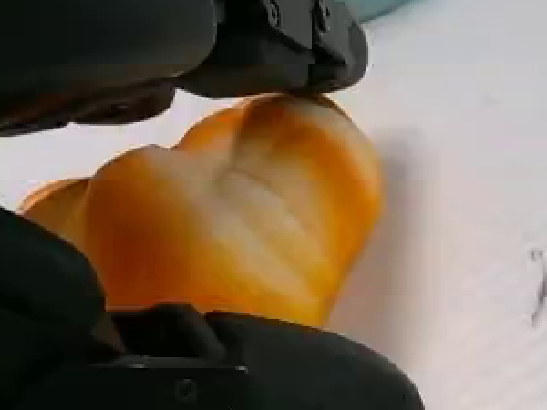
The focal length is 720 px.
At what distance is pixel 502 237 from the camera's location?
176 millimetres

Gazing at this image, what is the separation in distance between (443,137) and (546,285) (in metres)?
0.066

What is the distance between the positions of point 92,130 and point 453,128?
15.2 cm

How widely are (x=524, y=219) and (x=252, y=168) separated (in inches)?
2.89

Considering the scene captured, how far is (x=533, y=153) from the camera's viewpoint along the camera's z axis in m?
0.196

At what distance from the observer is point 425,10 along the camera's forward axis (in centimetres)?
27.7

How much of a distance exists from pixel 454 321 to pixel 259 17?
8.1cm

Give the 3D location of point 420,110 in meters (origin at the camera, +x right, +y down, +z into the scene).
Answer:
(0.045, -0.029, 0.230)

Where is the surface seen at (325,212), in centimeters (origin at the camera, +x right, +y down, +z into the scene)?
(1.1, 0.2, 15.1)

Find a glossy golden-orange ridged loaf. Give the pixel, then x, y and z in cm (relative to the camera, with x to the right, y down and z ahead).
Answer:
[239,212], at (-0.7, 0.2, 13.9)

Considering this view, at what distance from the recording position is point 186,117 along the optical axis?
0.277 m

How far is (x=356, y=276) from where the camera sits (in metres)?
0.182

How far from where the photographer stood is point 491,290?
0.165 metres

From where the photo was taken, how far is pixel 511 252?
0.172m

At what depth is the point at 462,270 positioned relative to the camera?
173 mm
